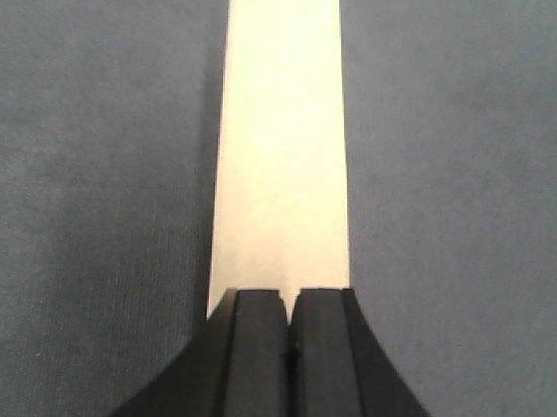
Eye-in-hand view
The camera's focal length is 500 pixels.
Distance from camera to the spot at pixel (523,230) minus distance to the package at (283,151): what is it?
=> 16.3 centimeters
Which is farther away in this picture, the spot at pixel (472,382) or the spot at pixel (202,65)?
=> the spot at pixel (202,65)
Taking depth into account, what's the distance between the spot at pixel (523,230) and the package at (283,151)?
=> 25.0 centimeters
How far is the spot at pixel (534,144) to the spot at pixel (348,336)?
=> 38.6 centimeters
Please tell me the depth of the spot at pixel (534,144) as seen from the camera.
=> 41.7 centimeters
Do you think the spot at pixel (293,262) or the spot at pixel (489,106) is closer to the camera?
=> the spot at pixel (293,262)
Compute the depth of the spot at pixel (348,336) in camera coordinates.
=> 9.5 centimeters
